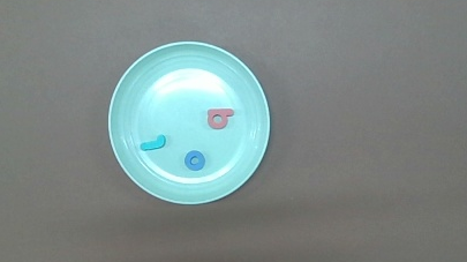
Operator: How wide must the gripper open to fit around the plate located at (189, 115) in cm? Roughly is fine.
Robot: 20
